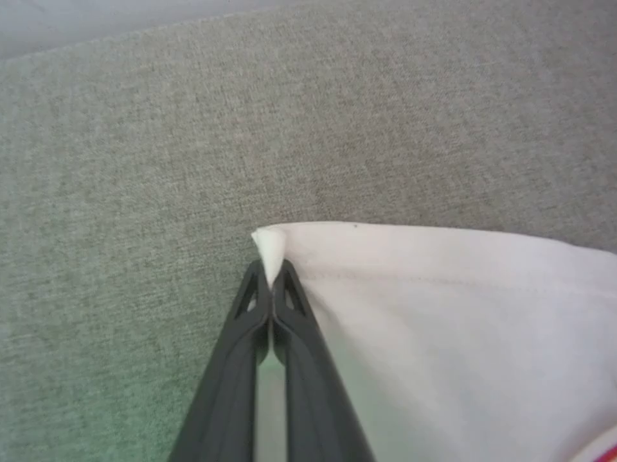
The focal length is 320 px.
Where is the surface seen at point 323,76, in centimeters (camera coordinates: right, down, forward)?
(0.6, -6.6, 13.3)

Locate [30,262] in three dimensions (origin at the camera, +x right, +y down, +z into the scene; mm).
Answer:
(-100, 11, 104)

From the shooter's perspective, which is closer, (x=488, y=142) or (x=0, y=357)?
(x=0, y=357)

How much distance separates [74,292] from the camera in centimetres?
10.3

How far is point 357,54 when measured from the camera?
0.137 metres

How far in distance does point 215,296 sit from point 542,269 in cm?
11.8

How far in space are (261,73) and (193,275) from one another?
3.46 inches

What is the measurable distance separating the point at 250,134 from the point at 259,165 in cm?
1.4

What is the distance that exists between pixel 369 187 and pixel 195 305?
7.7cm

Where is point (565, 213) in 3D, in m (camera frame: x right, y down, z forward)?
(0.101, -0.007, 0.130)

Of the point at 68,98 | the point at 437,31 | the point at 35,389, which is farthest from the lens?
the point at 437,31

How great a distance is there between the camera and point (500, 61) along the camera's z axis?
0.145 meters

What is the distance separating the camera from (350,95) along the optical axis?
0.432 feet

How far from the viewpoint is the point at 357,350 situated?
0.106 metres

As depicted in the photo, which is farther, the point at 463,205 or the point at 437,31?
the point at 437,31

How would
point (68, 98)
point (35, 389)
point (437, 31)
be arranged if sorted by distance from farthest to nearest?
point (437, 31)
point (68, 98)
point (35, 389)

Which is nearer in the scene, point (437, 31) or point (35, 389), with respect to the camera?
point (35, 389)

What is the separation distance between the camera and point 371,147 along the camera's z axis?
0.127 metres

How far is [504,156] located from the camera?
13.2cm

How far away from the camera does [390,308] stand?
0.364 feet

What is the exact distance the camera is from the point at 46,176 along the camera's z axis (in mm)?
111

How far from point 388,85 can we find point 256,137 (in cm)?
6.1
